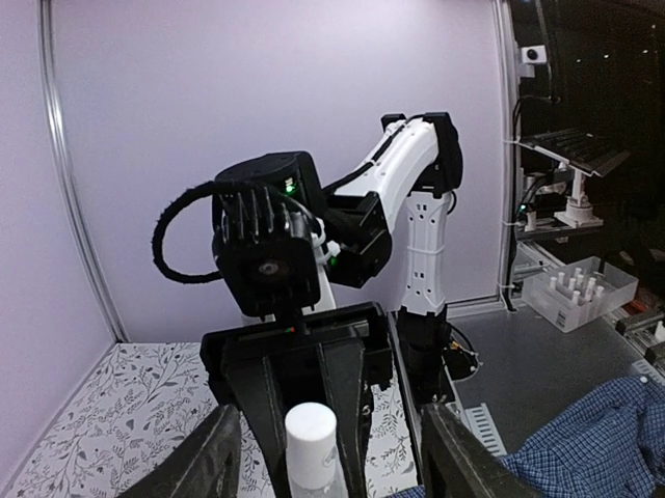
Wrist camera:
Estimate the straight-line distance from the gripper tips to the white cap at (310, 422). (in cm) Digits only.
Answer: 0.7
